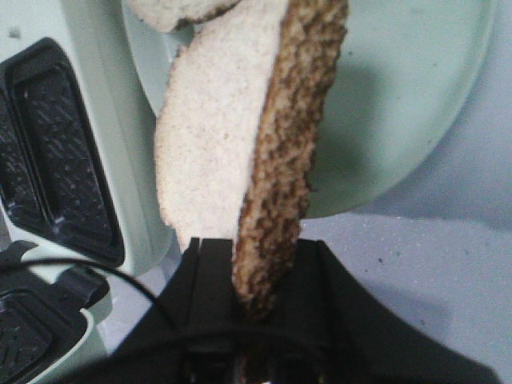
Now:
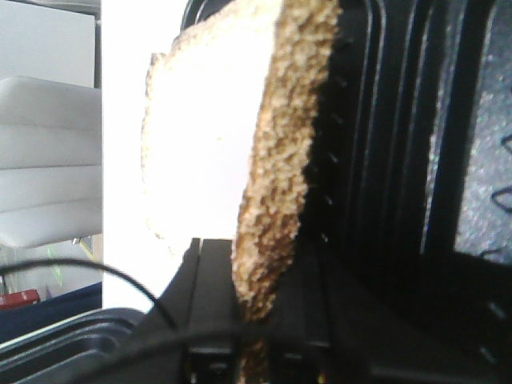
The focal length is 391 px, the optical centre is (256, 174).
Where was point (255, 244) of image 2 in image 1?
moved
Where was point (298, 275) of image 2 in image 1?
on the gripper
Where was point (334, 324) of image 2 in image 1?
on the gripper
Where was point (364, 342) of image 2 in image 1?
on the gripper
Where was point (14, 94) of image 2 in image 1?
out of view
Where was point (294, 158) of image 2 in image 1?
moved
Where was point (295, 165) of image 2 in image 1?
moved
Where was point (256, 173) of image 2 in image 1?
moved
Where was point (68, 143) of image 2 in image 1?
out of view
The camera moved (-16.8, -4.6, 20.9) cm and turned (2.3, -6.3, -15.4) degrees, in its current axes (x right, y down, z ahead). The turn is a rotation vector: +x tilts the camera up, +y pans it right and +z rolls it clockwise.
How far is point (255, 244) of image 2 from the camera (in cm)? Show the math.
Same point in image 1: it moved, so can't triangulate
Depth ≈ 8.9 cm
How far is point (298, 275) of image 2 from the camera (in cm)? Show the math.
Same point in image 1: it moves with the camera, so can't triangulate
Depth ≈ 9.6 cm
